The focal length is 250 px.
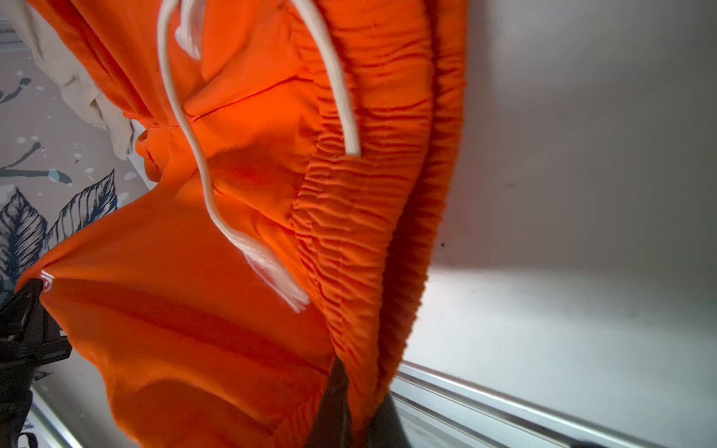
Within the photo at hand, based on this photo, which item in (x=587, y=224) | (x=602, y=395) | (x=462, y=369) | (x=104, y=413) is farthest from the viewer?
(x=104, y=413)

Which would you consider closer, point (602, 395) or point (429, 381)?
point (602, 395)

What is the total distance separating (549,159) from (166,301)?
22.3 centimetres

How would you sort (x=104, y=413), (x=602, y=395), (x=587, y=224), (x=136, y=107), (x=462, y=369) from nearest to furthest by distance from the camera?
(x=587, y=224), (x=602, y=395), (x=462, y=369), (x=136, y=107), (x=104, y=413)

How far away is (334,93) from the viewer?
72 mm

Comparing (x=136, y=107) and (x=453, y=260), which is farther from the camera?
(x=136, y=107)

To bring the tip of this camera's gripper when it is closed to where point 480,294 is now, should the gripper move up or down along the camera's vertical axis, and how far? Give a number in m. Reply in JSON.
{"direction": "up", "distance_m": 0.021}

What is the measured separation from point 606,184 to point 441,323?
0.092m

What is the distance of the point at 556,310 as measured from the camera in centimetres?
8.7

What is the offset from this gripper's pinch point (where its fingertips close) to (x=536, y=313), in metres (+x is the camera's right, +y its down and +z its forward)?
(0.067, -0.018, -0.001)

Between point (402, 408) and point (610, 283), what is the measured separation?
0.649 ft

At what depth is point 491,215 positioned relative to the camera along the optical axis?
8.7cm

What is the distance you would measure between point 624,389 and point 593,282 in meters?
0.041

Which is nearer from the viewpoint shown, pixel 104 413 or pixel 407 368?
pixel 407 368

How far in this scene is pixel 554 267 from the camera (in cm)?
8.1

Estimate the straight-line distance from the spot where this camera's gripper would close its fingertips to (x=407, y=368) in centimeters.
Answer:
10.2

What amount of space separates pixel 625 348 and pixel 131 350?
9.70 inches

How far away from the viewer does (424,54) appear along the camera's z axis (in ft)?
0.203

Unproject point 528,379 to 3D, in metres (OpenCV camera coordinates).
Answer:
(0.075, 0.066, 0.110)

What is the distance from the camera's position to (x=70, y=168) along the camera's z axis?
0.606 metres

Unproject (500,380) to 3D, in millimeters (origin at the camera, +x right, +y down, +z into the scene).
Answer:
(70, 73, 122)

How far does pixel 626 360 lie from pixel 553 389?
3.4 centimetres

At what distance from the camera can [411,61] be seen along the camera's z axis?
2.47 inches

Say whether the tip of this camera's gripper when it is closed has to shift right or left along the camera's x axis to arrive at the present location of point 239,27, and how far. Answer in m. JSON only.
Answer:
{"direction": "left", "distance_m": 0.047}

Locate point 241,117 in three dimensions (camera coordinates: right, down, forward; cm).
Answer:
(-5.9, -4.9, 12.8)

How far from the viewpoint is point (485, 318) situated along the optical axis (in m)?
0.110

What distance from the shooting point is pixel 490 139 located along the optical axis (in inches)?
2.98
